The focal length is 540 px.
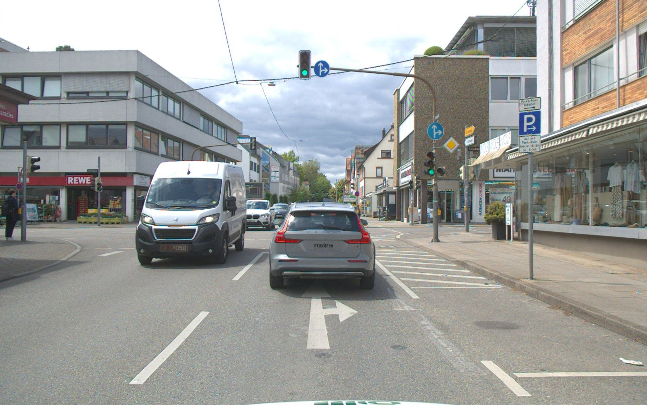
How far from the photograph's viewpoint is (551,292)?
8.70m

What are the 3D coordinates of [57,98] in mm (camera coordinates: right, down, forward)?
(-20978, -7402, 42080)

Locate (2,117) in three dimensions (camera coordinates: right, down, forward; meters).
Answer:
(-8.10, -1.94, 13.50)

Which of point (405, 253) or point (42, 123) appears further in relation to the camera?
point (42, 123)

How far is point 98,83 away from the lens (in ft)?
136

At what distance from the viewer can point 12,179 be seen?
41691 millimetres

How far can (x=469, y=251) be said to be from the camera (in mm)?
15993

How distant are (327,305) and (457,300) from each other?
6.74ft

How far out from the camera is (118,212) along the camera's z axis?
43.7 meters

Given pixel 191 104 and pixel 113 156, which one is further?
pixel 191 104

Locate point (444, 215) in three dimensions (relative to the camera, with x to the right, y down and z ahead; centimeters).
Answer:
(833, 114, 3925)

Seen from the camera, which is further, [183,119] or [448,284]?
[183,119]

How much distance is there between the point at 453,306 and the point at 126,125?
125 feet

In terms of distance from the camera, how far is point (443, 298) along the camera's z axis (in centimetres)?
876

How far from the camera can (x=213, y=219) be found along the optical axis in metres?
13.3

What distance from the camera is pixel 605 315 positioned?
7.02 m

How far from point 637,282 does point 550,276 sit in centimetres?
144

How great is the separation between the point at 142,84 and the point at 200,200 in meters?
32.1

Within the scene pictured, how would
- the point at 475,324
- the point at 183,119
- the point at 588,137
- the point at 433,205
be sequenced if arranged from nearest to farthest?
the point at 475,324, the point at 588,137, the point at 433,205, the point at 183,119

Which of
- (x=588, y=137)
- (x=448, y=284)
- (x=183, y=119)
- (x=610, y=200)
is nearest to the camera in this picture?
(x=448, y=284)

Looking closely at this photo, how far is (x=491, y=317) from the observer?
24.4 feet

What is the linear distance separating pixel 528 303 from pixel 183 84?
153ft

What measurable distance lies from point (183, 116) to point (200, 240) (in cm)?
4188
